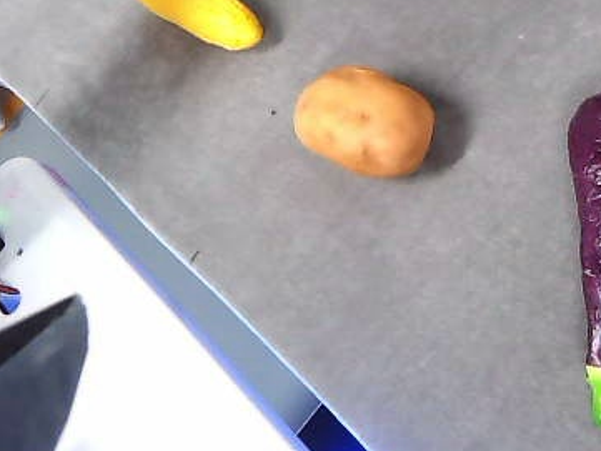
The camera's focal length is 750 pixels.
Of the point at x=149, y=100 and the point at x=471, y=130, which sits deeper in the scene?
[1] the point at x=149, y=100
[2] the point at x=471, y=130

1

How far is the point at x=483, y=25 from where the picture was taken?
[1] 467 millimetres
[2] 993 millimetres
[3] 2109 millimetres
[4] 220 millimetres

1

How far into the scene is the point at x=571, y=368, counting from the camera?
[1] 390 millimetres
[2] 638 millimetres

1

